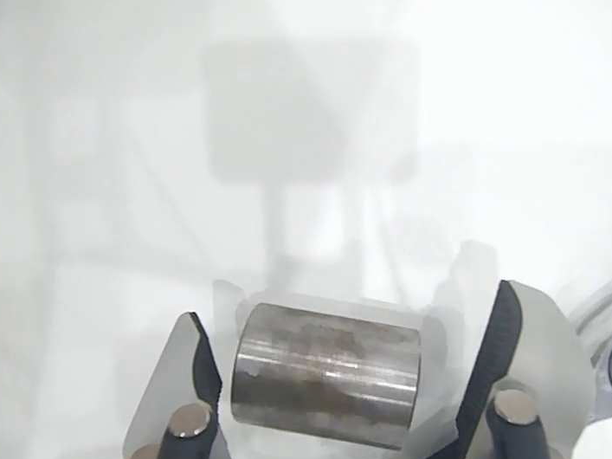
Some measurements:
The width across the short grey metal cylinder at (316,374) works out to 3 centimetres.
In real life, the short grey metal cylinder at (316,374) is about 5 centimetres long.
